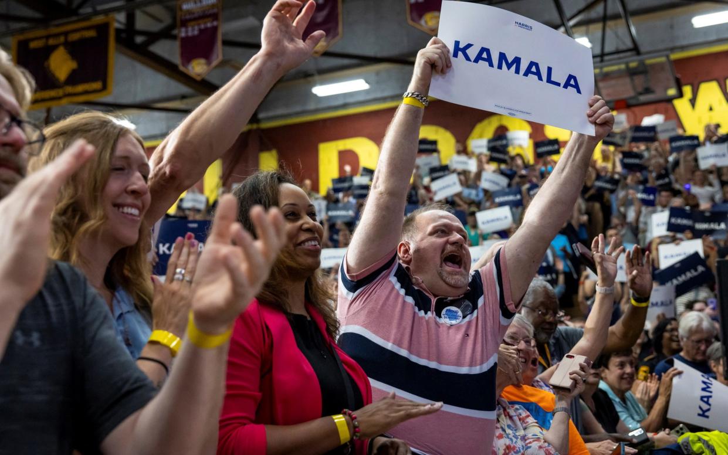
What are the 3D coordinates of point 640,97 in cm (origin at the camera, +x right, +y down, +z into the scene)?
(418, -196, 1157)

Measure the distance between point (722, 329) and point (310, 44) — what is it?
8.85 ft

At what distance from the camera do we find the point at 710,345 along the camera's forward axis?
213 inches

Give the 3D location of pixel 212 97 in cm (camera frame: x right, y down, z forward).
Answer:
(-41, -35, 205)

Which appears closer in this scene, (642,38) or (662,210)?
(662,210)

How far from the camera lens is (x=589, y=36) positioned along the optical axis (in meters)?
14.4

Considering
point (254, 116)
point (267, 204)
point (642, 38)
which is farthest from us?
point (254, 116)

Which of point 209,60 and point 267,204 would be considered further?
point 209,60

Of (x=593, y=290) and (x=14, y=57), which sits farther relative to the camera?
(x=14, y=57)

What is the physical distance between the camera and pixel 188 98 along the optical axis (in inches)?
688

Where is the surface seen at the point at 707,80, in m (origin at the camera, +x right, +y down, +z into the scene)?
(6.13, -2.62, 13.66)

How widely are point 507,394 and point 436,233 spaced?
777mm

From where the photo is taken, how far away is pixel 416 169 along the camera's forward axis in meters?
11.5

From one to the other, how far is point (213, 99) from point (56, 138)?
48 cm

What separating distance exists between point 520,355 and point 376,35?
13.3 metres

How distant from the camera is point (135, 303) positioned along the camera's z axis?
1.71 metres

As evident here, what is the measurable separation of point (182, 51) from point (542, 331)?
804cm

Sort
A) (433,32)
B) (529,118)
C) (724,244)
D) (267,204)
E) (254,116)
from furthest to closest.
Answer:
(254,116), (433,32), (724,244), (529,118), (267,204)

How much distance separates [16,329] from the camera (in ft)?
3.75

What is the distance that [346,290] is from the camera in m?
2.41

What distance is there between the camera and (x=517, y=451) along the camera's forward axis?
2.71 m

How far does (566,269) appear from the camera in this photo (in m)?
8.39

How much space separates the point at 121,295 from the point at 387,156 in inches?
39.3
